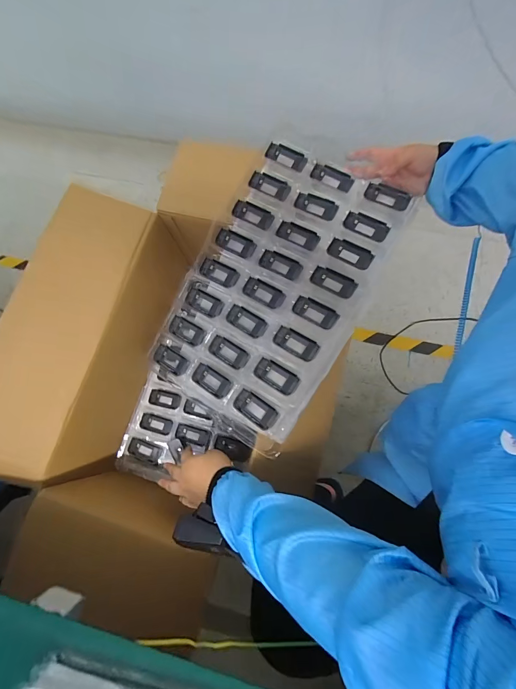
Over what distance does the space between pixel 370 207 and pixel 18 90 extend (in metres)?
1.550

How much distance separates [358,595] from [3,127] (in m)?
2.045

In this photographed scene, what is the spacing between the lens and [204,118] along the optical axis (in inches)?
49.88

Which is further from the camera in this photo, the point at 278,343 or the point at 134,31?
the point at 134,31

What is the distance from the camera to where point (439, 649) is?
0.182 meters

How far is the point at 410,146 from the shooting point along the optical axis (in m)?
0.503

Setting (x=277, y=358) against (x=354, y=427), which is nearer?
(x=277, y=358)

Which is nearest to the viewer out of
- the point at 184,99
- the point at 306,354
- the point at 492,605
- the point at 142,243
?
the point at 492,605

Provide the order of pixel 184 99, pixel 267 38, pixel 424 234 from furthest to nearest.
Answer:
pixel 184 99
pixel 424 234
pixel 267 38

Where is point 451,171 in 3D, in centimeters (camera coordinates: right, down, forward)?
(29.8, -26.6, 48.0)

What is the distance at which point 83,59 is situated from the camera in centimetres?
103.6

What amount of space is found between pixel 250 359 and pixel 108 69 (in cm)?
123.8

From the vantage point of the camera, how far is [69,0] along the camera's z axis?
0.823m

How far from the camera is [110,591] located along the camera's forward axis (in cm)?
55.5

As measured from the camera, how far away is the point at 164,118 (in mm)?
1300

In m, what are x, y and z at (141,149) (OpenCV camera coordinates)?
(-0.489, -0.822, 1.311)

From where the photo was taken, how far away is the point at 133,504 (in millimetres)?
555

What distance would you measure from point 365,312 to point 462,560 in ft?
2.946

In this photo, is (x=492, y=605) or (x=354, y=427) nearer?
(x=492, y=605)

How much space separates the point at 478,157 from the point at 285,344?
39.7 centimetres

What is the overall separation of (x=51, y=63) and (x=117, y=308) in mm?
1026

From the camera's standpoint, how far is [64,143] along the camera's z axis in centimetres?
139.8

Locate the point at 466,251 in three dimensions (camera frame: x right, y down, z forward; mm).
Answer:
(680, -304, 1016)
